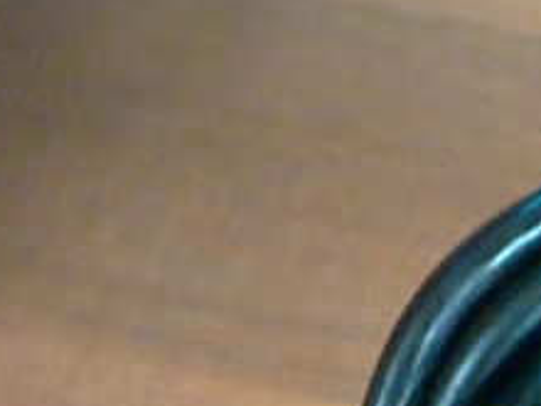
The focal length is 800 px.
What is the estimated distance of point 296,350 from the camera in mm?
457

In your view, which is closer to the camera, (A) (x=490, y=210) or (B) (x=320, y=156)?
(A) (x=490, y=210)

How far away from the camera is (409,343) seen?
0.085 meters

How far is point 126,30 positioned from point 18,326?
0.210 metres

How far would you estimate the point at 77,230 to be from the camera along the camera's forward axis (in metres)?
0.511

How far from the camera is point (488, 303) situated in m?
0.083

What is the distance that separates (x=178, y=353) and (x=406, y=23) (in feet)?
0.874

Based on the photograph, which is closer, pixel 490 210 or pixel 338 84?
pixel 490 210

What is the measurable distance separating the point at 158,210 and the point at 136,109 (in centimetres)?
7.6

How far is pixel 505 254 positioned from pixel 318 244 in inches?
15.81

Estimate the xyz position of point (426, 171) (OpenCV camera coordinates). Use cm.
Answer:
(9.9, -2.0, 49.6)

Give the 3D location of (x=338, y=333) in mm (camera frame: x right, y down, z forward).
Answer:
(40, 74, 458)

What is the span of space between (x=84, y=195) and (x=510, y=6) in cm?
30.9

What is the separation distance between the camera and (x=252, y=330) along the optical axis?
466 millimetres

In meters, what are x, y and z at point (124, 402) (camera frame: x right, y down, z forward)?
(-0.077, 0.109, 0.460)

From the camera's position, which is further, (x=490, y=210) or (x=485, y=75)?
(x=485, y=75)

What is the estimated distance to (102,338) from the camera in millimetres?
478

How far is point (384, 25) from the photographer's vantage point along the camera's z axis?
55.0cm

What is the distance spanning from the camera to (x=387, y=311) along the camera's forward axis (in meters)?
0.459

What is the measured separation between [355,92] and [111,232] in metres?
0.175

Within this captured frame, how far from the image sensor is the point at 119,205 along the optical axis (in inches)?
20.29
